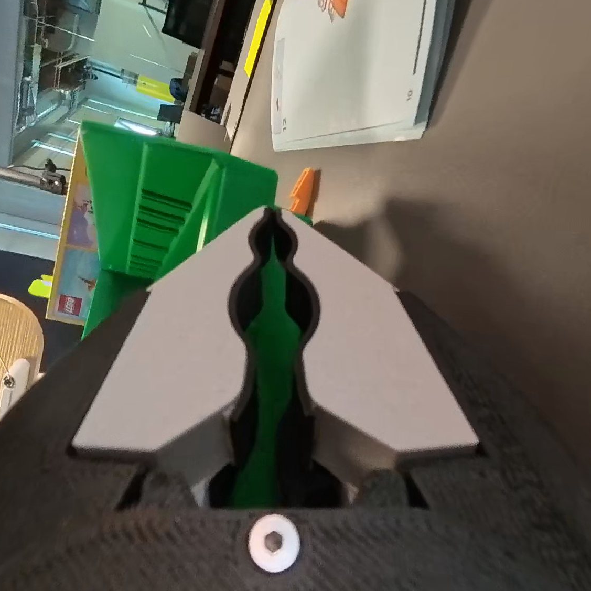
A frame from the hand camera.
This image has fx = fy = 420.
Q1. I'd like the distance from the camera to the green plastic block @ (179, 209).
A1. 211 mm

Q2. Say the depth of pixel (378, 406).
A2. 74 mm

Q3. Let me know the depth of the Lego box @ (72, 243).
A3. 389 mm

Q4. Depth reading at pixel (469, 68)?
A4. 110 mm

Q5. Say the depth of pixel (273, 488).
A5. 143 mm

